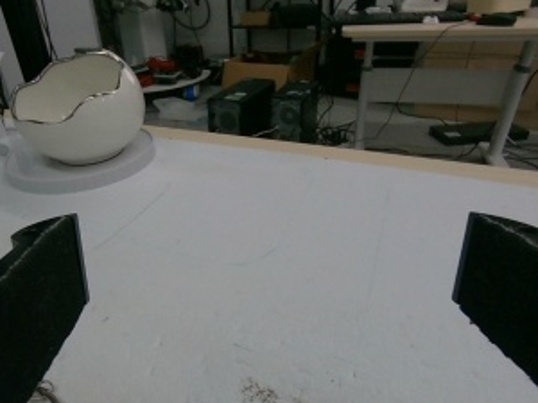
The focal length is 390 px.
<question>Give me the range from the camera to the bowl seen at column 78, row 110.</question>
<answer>36 centimetres</answer>
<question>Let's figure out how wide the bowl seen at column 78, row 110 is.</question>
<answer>12 centimetres</answer>
